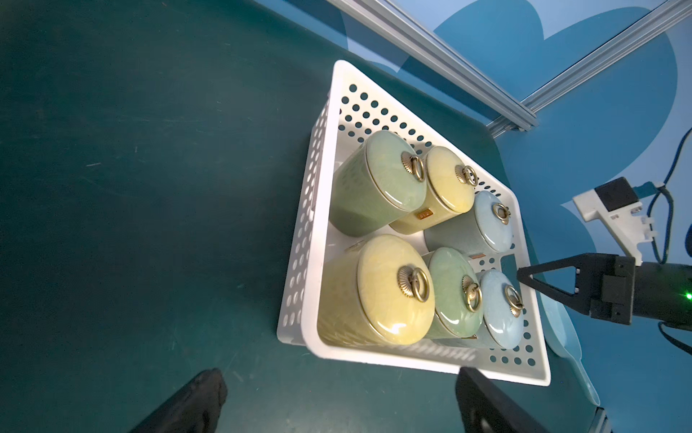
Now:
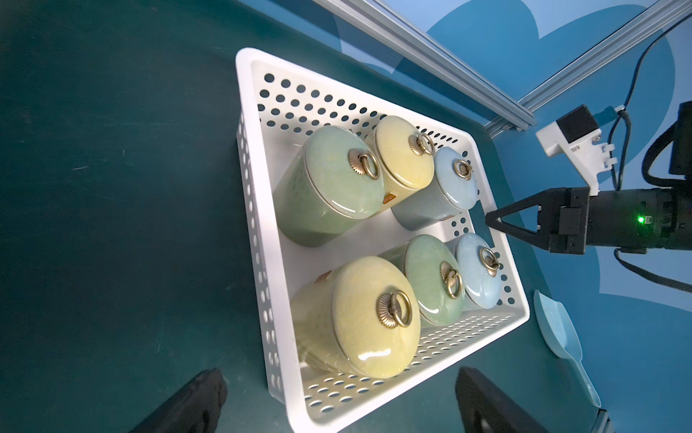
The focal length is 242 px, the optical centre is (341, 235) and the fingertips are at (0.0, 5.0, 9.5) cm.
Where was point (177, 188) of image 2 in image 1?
[191, 186]
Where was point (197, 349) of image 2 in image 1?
[211, 347]
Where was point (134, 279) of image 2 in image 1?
[147, 277]
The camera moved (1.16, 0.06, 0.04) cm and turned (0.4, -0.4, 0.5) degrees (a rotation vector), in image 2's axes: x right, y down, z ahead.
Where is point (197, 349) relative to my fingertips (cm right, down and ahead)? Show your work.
Same point in image 1: (211, 347)
Lens distortion: small
Corrected for the turn = (211, 347) rotated by (-0.4, 0.4, -0.5) degrees = (214, 350)
Shift in x = 214 − 197 = 17 px
Pixels from centre = 214 − 341 = -127 px
Depth = (focal length × move right − pixels from centre × move ahead) / shift = (242 × 1.16 − (-127) × 0.04) / 17 = (280.72 − (-5.08)) / 17 = 285.8 / 17 = 16.8 cm
Right of the camera ≈ -10.0 cm
Down from the camera ≈ 7.3 cm
From the fingertips = (right, down, depth) − fingertips = (-10.0, 7.3, 16.8) − (0.0, 5.0, 9.5) = (-10.0, 2.3, 7.3) cm
If I closed now, would that point be between the fingertips? no
